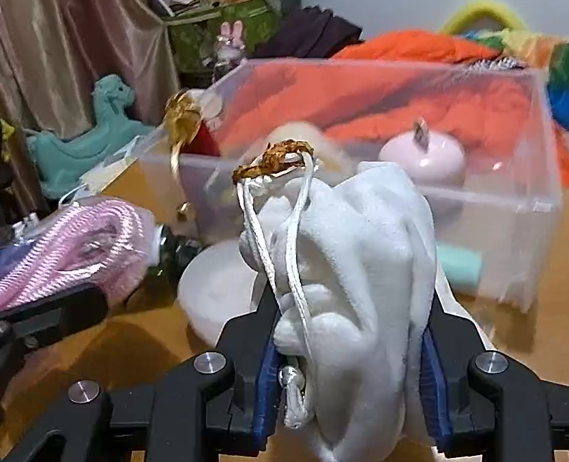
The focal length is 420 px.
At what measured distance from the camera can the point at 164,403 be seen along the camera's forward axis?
0.232 feet

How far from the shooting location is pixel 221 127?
1.143 feet

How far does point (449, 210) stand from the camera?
0.606ft

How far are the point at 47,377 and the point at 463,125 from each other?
1.182 feet

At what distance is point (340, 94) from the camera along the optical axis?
0.342 meters

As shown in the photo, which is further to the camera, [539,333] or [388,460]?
[539,333]

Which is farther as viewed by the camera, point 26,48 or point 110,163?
point 26,48

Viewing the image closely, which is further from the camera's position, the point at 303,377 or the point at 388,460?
the point at 388,460

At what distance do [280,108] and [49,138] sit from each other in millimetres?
1627

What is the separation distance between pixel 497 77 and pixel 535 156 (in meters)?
0.083

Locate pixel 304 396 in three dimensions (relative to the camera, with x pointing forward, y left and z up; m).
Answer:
(0.092, -0.004, -0.038)

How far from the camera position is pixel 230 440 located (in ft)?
0.231

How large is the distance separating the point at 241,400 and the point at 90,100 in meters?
2.098

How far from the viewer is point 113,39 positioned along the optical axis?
1.744 m

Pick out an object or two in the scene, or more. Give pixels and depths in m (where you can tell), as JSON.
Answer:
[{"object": "gold knot", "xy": [278, 160]}, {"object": "white round puff", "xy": [223, 289], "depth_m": 0.213}, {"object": "mint tube", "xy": [462, 266], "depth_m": 0.209}, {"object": "white drawstring pouch", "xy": [359, 306], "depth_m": 0.082}, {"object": "rope bag", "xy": [66, 252]}, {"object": "clear plastic bin", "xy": [523, 197]}]

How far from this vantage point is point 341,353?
82 millimetres

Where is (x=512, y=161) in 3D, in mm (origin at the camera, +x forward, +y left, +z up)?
(299, -181, 53)

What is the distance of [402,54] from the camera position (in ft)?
1.386
